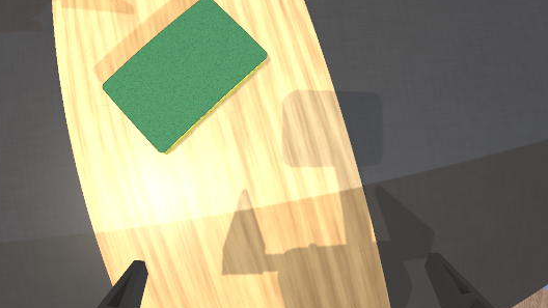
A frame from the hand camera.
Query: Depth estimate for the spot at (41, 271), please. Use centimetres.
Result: 24.4 centimetres
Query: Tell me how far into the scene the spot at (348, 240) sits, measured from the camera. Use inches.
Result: 11.4 inches
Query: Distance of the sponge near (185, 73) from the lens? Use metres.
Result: 0.249 metres
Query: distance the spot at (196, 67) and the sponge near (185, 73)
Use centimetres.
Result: 1.0 centimetres
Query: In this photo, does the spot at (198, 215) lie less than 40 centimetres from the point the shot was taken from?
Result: yes
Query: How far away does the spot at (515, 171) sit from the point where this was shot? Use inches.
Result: 13.0 inches
